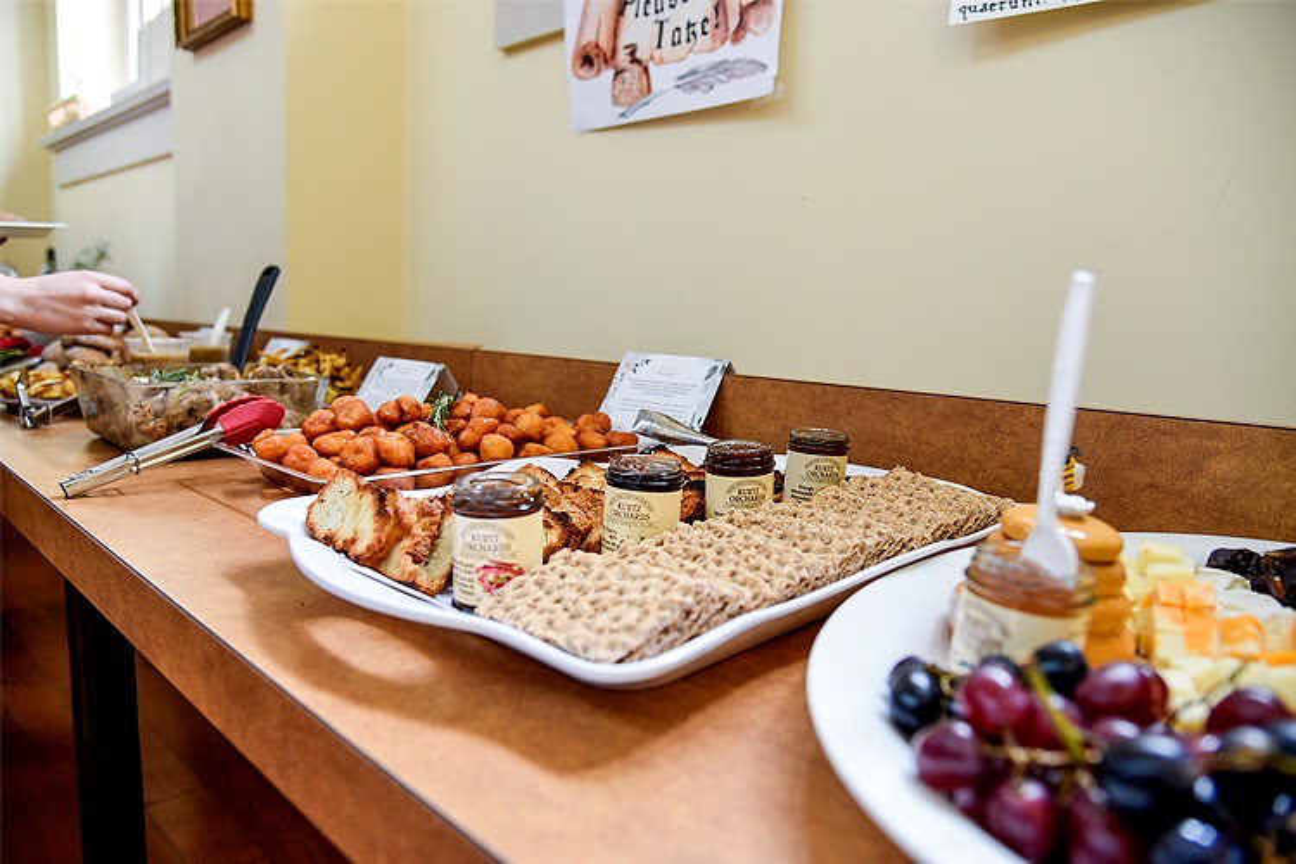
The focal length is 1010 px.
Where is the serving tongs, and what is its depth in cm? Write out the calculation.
Pixel: (185, 443)
Endpoints: (63, 489), (280, 405)
Size in the image = √((280 − 63)² + (489 − 405)²) = 233 px
True size ≈ 19.7 cm
Depth = focal length × true size / size in the image = 1010 × 19.7 / 233 = 85.4 cm
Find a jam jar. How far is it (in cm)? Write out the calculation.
Pixel: (1015, 605)
Endpoints: (951, 617), (1092, 588)
Size in the image = √((1092 − 951)² + (617 − 588)²) = 144 px
True size ≈ 5.8 cm
Depth = focal length × true size / size in the image = 1010 × 5.8 / 144 = 40.7 cm
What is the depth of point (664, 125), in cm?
111.0
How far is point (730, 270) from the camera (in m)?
1.06
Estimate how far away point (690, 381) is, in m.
0.98
